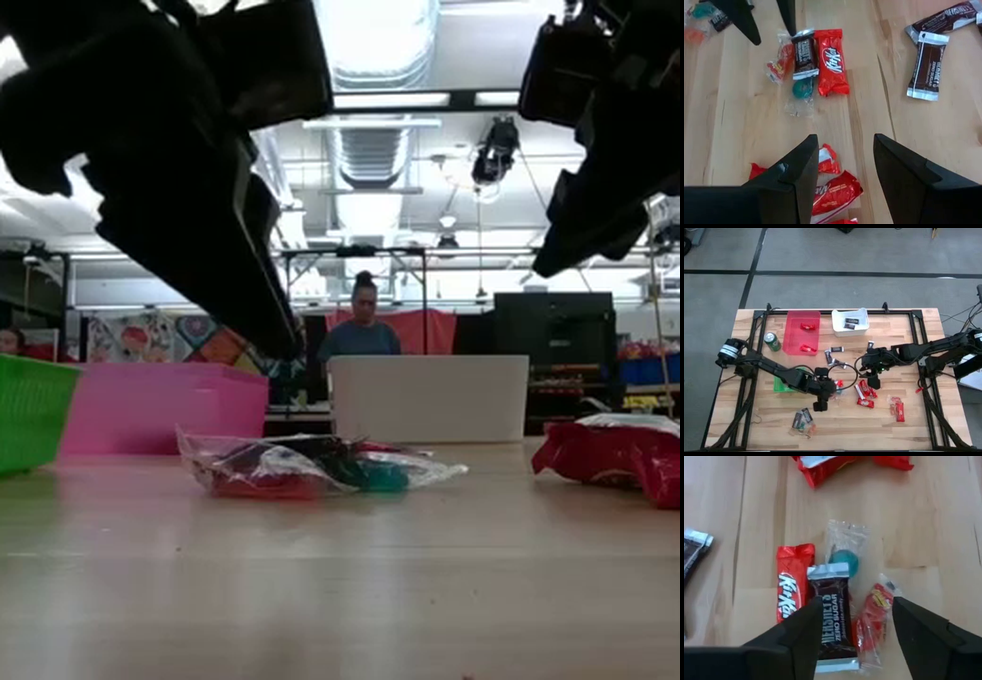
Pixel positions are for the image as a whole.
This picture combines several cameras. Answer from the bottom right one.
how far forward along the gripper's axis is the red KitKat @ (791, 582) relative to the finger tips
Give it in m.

About 0.047 meters along the axis.

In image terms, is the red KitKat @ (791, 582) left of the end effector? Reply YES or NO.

YES

